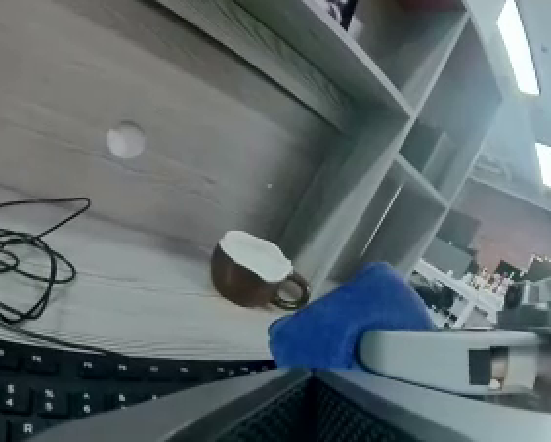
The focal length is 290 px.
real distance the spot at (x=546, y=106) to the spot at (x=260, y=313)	3767mm
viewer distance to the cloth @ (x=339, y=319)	178mm
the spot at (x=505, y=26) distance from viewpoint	1445mm
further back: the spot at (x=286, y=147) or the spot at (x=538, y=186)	the spot at (x=538, y=186)
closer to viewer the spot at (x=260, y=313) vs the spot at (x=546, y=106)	the spot at (x=260, y=313)
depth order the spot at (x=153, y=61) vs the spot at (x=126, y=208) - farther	the spot at (x=126, y=208)
